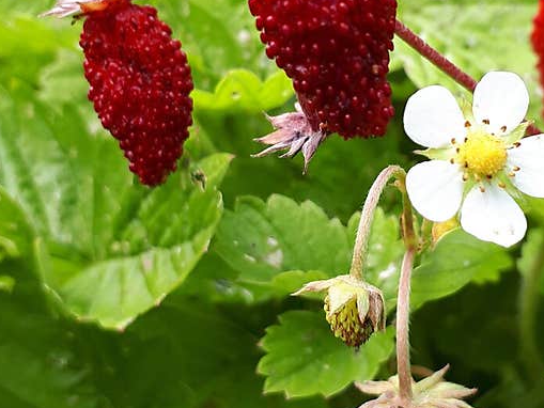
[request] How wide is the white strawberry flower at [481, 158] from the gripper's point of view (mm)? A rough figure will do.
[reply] 14 mm
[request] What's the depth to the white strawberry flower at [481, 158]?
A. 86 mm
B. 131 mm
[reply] B. 131 mm
